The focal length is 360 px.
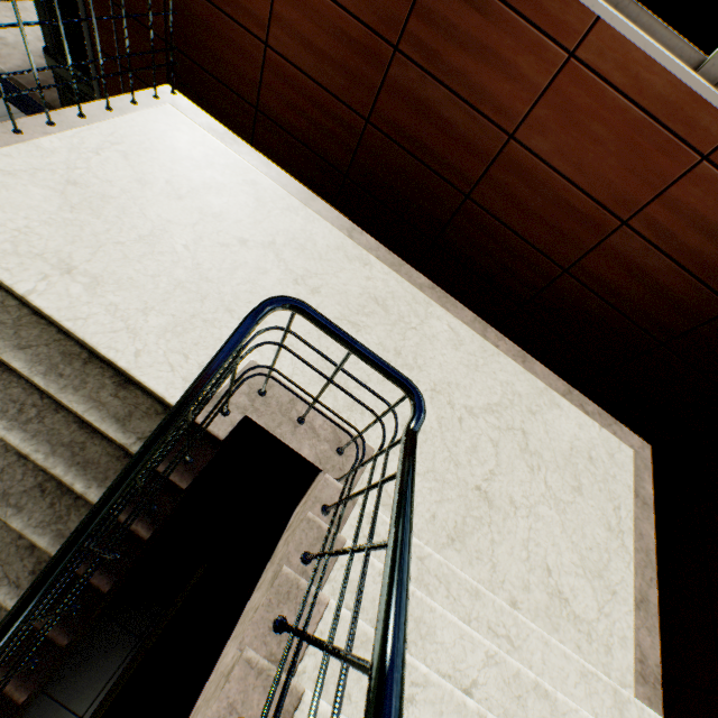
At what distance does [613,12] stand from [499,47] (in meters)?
0.59

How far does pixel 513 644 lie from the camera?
200 cm

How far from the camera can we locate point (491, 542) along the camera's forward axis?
8.04 feet

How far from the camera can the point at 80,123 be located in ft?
9.37

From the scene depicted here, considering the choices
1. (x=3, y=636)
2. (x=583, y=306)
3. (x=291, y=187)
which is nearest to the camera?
(x=3, y=636)

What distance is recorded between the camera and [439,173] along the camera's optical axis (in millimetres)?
2885

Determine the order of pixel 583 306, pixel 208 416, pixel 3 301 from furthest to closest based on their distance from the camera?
pixel 583 306, pixel 3 301, pixel 208 416

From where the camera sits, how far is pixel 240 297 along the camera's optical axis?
8.65 ft

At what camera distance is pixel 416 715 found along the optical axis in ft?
4.55

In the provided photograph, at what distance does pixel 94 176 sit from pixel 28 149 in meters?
0.43

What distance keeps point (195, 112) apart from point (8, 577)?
3.90 m

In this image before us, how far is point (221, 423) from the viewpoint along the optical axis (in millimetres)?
2150

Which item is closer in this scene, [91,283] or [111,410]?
[111,410]

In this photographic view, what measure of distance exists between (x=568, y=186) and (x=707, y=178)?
29.3 inches

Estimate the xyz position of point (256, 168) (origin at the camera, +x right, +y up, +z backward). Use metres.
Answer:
(-0.97, 1.81, -3.41)

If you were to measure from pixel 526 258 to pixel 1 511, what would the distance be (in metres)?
3.91

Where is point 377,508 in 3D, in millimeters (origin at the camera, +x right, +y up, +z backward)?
(64, -520, -1246)

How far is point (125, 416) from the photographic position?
2.13m

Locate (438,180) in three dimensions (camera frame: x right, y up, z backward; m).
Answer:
(0.64, 1.46, -2.92)

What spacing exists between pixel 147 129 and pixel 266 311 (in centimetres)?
282

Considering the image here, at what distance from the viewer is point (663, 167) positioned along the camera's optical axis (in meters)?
2.25

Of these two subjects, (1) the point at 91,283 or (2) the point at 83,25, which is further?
(2) the point at 83,25

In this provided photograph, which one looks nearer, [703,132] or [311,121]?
[703,132]
